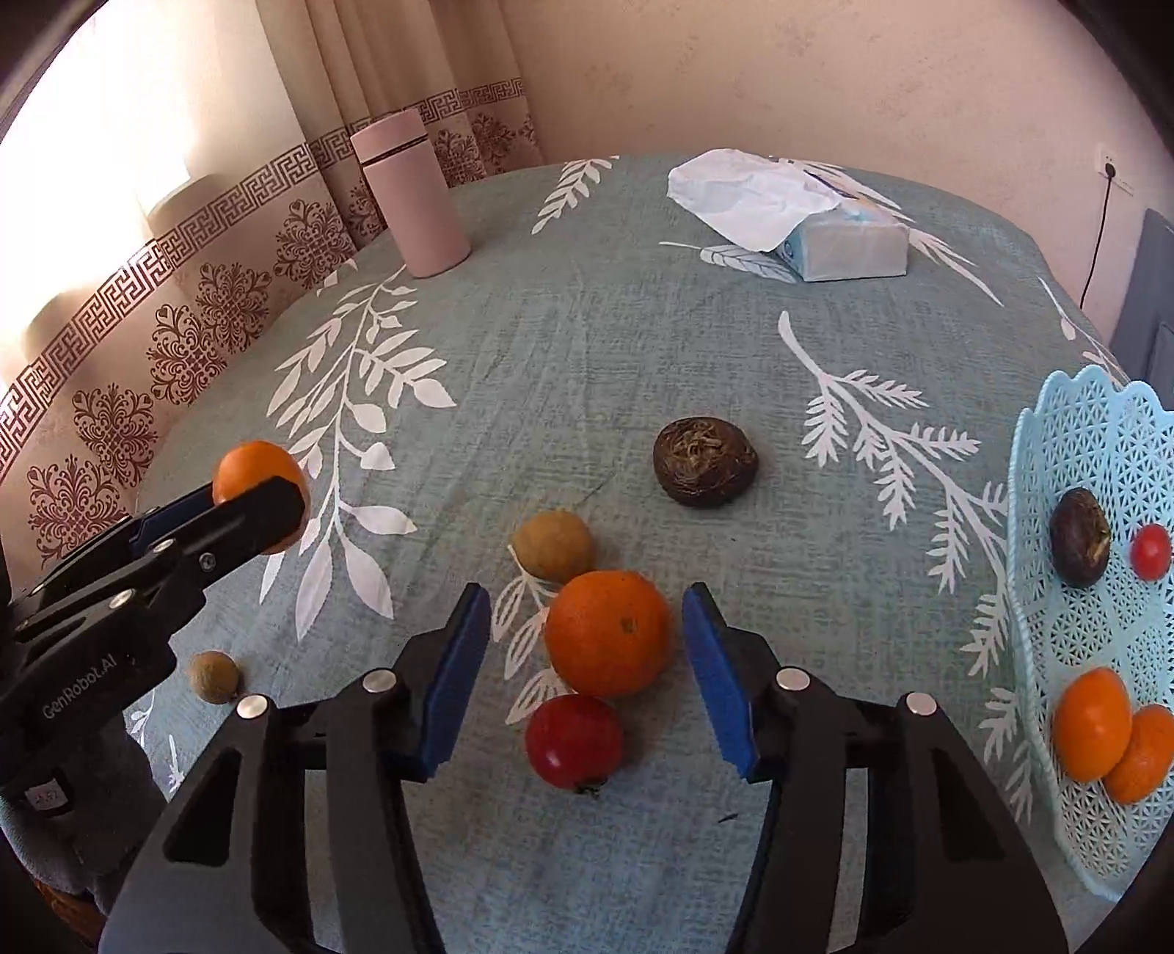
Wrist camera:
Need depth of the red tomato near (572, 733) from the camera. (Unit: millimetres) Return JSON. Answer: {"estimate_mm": 109}
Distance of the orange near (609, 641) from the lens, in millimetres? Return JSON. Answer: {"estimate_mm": 117}
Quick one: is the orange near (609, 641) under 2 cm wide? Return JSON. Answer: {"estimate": false}
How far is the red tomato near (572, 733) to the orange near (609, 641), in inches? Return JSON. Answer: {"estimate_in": 1}
